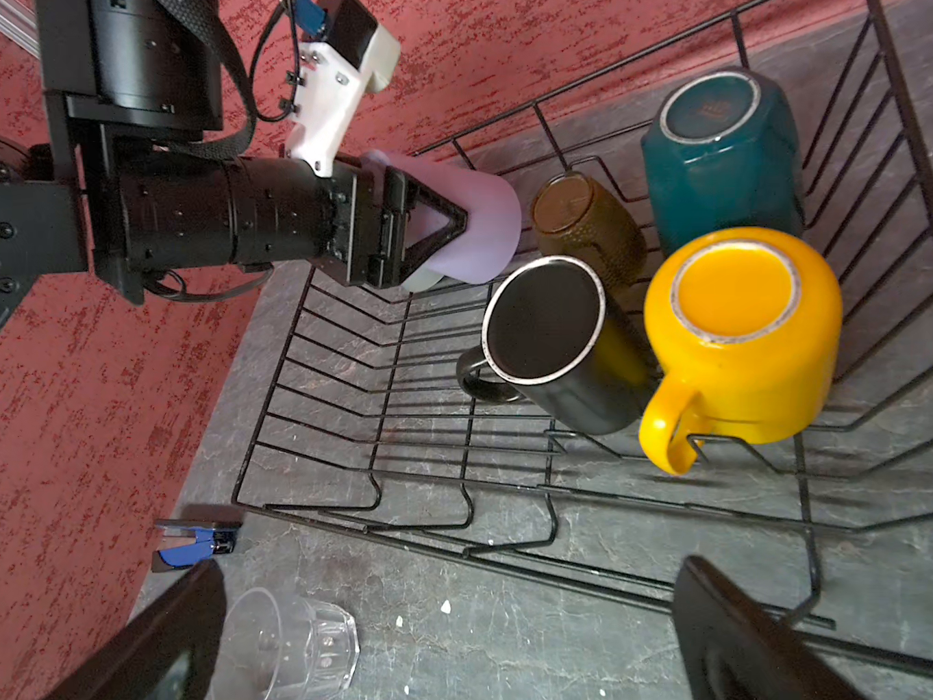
Prompt: Would moving the gripper right in the camera's view bring it closer to the yellow mug at x=744, y=302?
Response: yes

Prompt: If the yellow mug at x=744, y=302 switched sides relative to the gripper, would it end up on the camera's left?
Response: yes

